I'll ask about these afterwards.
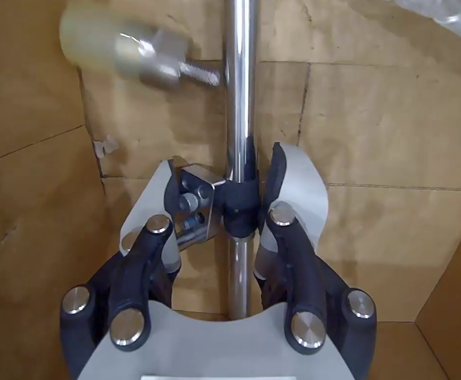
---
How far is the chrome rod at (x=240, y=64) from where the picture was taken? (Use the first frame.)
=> 110 mm
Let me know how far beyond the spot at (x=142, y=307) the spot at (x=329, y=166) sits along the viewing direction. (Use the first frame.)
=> 85 mm
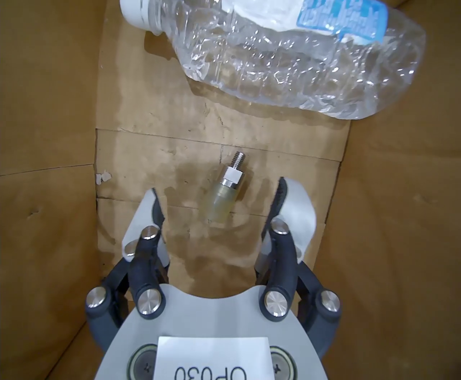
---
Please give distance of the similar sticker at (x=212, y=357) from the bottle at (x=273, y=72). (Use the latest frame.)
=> 146 mm
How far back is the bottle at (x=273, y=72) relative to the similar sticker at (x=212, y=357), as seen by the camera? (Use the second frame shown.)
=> 65 mm
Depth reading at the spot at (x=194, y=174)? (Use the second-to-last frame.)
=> 133 mm
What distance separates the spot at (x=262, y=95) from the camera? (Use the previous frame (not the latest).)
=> 131 mm
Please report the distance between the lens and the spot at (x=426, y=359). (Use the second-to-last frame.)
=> 169 mm
